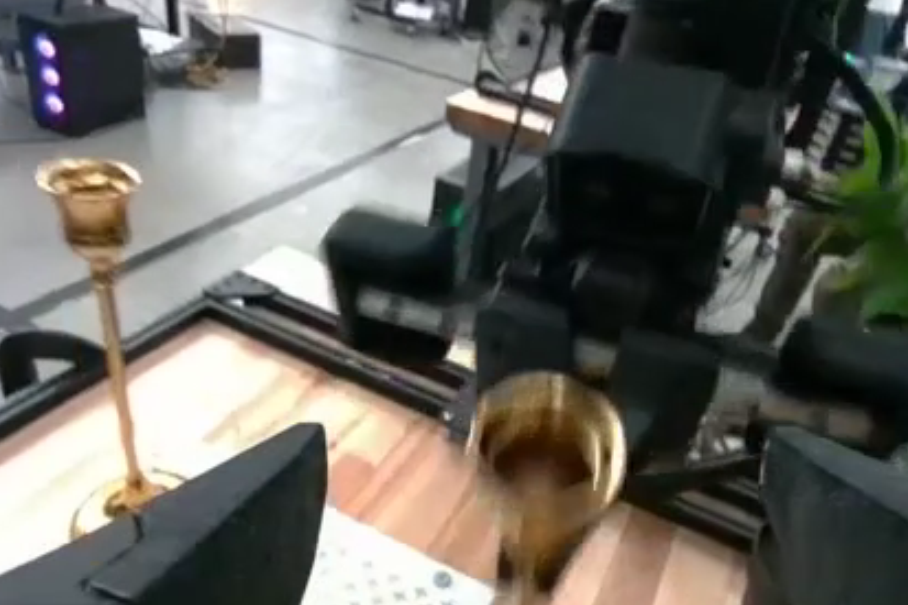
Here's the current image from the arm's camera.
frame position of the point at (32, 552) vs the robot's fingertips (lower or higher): Lower
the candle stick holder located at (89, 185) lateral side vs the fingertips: Left
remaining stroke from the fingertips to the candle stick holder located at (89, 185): 17.3 centimeters
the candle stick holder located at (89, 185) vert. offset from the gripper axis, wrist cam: Up by 2.2 centimeters
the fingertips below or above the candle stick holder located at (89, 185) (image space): Below
